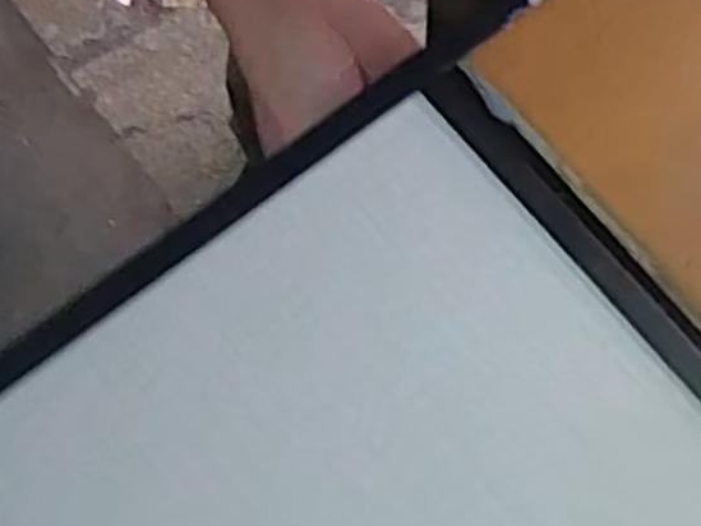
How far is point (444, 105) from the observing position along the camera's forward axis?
259 mm

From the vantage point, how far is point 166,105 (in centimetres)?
129.2

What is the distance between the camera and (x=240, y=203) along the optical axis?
241mm

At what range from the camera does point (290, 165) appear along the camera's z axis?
24.6 centimetres

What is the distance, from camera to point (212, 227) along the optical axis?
0.239 metres

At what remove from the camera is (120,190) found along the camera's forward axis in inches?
14.63

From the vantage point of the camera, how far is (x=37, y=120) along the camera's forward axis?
37.4cm

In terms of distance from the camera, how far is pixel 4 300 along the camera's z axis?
0.357 m

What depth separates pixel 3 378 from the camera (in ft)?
0.729
